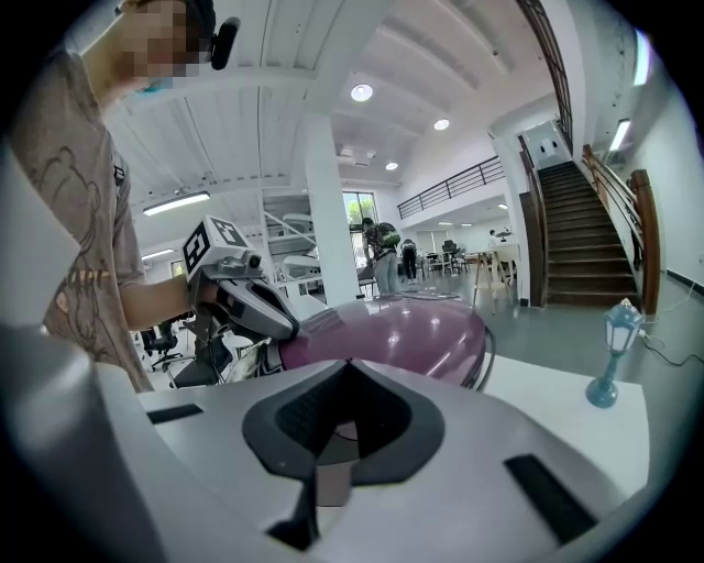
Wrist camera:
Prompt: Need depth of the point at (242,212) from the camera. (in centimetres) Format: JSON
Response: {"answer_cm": 359.5}

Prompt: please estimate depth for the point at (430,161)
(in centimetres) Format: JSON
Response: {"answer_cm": 590.2}

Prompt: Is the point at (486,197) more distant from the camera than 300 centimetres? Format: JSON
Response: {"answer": true}

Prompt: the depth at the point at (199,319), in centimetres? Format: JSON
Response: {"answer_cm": 17.4}

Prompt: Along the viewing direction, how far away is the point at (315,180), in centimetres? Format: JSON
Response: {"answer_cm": 131.8}

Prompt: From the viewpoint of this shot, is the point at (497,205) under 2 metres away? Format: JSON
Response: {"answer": false}

